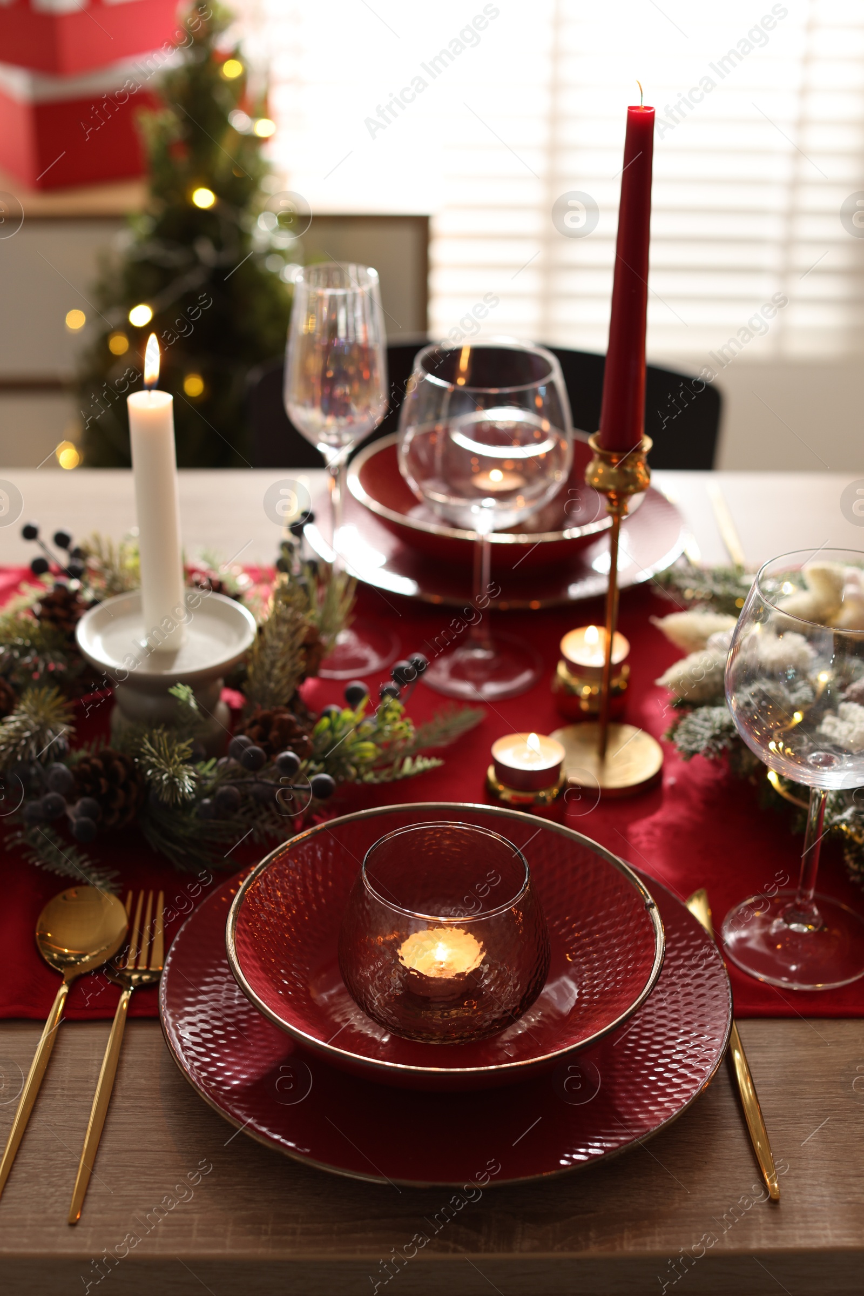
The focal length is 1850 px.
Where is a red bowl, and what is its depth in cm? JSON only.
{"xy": [358, 1043], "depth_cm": 81.3}
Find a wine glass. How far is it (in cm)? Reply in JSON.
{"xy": [339, 410], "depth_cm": 117.6}
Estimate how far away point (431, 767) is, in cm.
102.9
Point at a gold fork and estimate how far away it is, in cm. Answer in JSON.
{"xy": [128, 979], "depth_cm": 88.6}
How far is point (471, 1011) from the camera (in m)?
0.81
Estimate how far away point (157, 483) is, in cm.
99.5
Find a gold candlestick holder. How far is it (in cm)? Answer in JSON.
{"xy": [601, 736], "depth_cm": 104.4}
